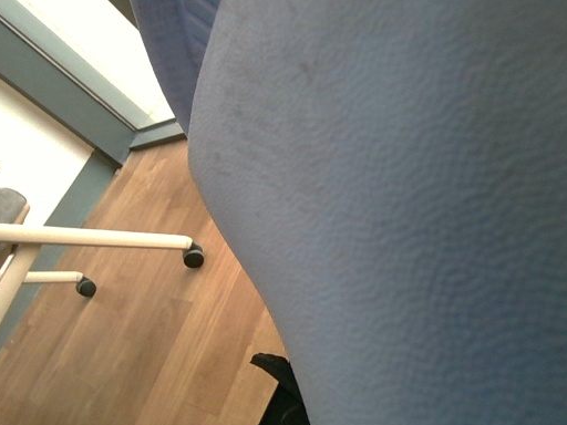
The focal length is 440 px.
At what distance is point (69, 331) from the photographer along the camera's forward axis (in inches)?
52.71

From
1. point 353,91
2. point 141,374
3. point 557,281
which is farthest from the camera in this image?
point 141,374

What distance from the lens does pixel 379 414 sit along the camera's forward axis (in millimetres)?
74

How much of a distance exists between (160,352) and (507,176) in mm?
1064

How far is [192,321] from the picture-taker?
1024mm

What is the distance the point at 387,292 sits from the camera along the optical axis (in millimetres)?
75

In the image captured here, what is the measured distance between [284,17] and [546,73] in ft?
0.16

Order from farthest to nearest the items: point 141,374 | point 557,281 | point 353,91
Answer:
1. point 141,374
2. point 353,91
3. point 557,281

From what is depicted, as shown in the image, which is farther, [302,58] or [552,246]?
[302,58]

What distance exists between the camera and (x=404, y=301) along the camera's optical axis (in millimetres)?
73

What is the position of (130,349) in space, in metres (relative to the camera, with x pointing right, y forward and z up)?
(-0.385, 1.098, -0.343)

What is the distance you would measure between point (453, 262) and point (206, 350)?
36.81 inches

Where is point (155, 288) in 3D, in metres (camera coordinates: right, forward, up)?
(-0.350, 1.208, -0.208)

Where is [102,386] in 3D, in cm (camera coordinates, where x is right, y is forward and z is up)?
(-44.5, 107.0, -42.8)

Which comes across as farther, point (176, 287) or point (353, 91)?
point (176, 287)

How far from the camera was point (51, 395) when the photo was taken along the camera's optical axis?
117.2 centimetres

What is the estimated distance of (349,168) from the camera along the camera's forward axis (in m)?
0.08

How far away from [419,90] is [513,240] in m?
0.03

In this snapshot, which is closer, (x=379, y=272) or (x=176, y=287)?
(x=379, y=272)

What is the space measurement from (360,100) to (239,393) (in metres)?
0.82

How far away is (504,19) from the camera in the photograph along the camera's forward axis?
6.9 centimetres

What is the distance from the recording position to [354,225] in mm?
80
